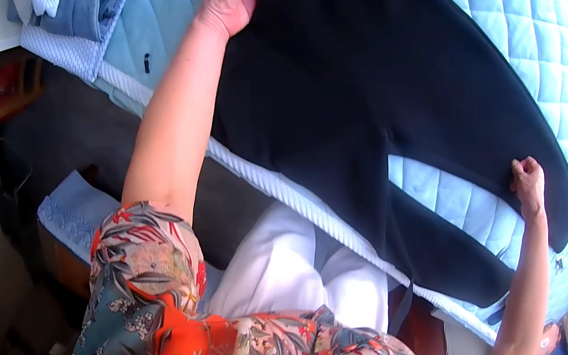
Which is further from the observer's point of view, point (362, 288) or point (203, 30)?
point (362, 288)

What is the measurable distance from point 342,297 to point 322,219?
14.1 centimetres

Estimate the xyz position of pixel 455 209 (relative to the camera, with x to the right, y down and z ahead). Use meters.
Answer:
(0.316, 0.051, 0.424)

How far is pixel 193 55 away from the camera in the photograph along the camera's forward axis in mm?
259

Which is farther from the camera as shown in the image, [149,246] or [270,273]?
[270,273]

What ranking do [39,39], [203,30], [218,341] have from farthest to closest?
[39,39] → [203,30] → [218,341]

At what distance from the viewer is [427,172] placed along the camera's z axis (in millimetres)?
403

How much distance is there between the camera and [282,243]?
518mm

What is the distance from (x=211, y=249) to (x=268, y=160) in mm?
960

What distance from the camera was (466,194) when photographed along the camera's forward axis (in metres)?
0.404

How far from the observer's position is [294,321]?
213mm

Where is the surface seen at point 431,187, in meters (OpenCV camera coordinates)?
(0.251, 0.013, 0.415)

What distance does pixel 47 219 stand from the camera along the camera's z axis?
85.6cm

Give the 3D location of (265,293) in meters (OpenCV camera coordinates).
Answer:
(-0.026, 0.184, 0.408)

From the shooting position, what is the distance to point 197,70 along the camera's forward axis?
0.861ft

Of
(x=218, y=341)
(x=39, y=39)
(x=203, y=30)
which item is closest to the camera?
(x=218, y=341)

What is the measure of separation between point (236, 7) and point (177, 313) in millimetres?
318

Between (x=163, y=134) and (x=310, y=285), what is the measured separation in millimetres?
342

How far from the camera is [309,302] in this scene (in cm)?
39.7

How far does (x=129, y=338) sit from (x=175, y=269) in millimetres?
66

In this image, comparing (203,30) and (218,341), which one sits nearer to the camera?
(218,341)

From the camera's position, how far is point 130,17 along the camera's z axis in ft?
1.113

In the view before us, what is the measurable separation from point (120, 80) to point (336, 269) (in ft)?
1.944
